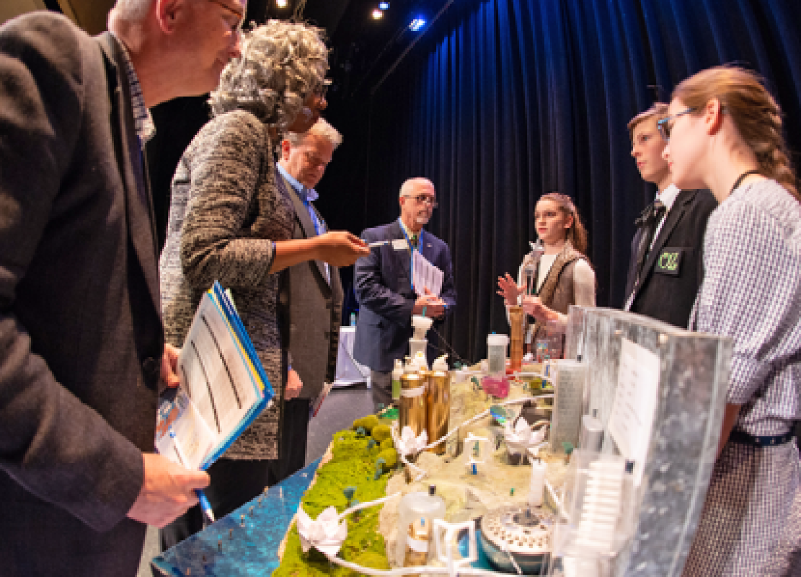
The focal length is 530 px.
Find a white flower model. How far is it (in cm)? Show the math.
Location: (322, 531)
Endpoints: (298, 523), (345, 538)
Span in pixels = √((345 - 298)² + (538 - 523)²) = 49 px
True span ≈ 7.3 cm
Distance = focal length × true span / span in pixels = 530 × 7.3 / 49 = 79.0 cm
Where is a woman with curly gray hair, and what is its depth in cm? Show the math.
Location: (248, 232)
Endpoints: (224, 512), (272, 20)
Span in pixels = √((272 - 224)² + (512 - 20)²) = 494 px
True span ≈ 105.6 cm
Distance = focal length × true span / span in pixels = 530 × 105.6 / 494 = 113.3 cm
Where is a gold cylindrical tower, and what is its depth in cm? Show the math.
Location: (438, 408)
Endpoints: (436, 453), (439, 370)
Span in pixels = √((439 - 436)² + (453 - 370)²) = 83 px
True span ≈ 17.8 cm
Distance = focal length × true span / span in pixels = 530 × 17.8 / 83 = 113.7 cm
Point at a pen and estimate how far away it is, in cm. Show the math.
Location: (197, 491)
Endpoints: (169, 428), (213, 522)
Span in pixels = √((213 - 169)² + (522 - 428)²) = 104 px
True span ≈ 12.8 cm
Distance = focal length × true span / span in pixels = 530 × 12.8 / 104 = 65.2 cm
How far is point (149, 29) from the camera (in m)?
0.725
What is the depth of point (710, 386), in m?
0.538
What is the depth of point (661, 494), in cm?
55.1
